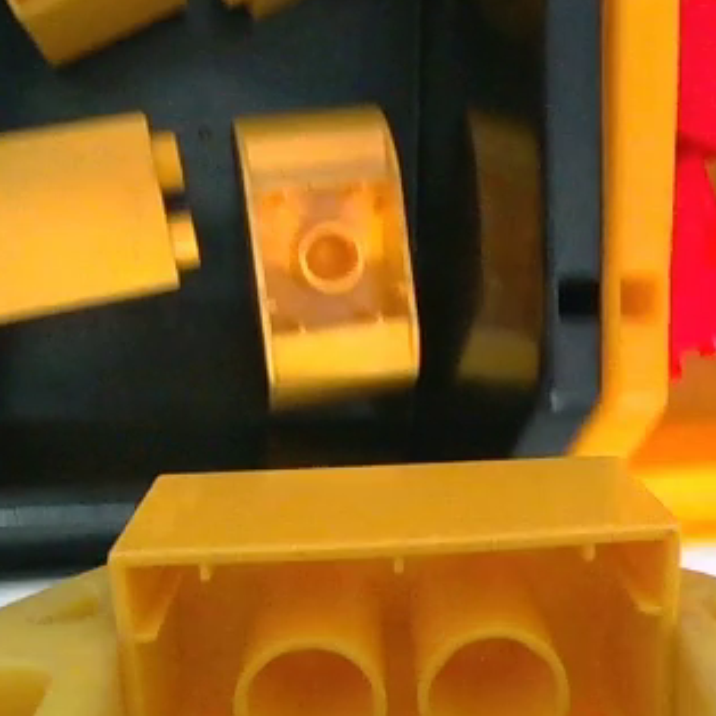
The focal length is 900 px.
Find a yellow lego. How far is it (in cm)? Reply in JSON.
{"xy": [320, 174], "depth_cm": 18.4}
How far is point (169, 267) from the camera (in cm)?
16.6
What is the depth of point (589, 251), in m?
0.137
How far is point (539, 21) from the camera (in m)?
0.140
